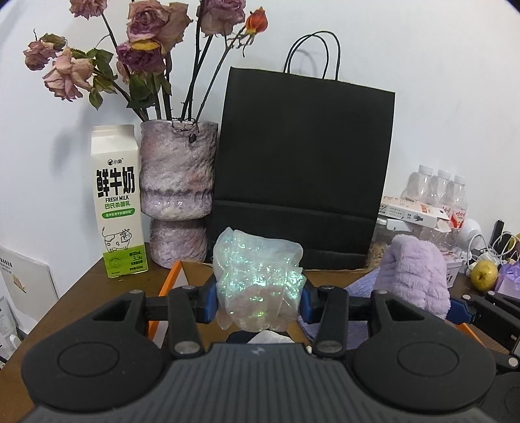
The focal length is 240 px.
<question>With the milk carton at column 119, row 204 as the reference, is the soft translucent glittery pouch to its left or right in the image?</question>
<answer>right</answer>
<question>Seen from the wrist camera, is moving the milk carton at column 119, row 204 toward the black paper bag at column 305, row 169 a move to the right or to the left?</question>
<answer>right</answer>
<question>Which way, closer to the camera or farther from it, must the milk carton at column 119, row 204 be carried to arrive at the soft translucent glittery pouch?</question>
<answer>closer</answer>
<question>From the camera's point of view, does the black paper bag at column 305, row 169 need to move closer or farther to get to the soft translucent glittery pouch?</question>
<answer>closer</answer>
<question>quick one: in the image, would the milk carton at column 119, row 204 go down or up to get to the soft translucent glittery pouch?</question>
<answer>down</answer>
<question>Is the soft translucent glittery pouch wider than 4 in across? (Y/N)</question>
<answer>N</answer>
